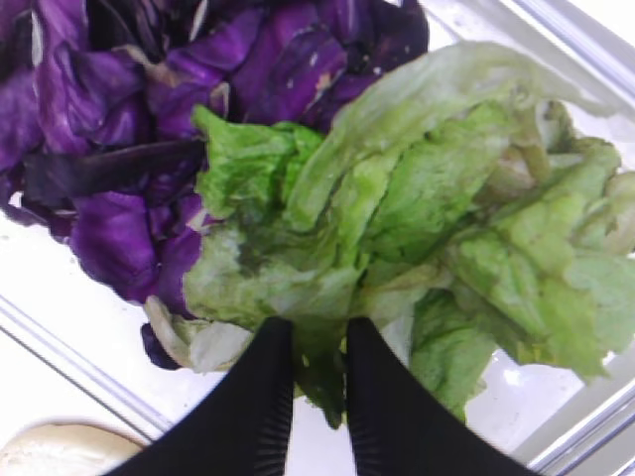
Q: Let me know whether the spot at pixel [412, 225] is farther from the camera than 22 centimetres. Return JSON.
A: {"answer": false}
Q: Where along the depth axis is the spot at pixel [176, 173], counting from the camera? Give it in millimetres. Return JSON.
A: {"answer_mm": 136}
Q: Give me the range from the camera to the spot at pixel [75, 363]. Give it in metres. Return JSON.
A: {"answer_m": 0.191}
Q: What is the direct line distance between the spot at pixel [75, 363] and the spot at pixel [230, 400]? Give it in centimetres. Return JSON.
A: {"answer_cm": 14.0}
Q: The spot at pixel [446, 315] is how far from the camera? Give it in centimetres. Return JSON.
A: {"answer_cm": 13.4}
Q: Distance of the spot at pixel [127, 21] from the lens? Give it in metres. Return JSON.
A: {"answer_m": 0.125}
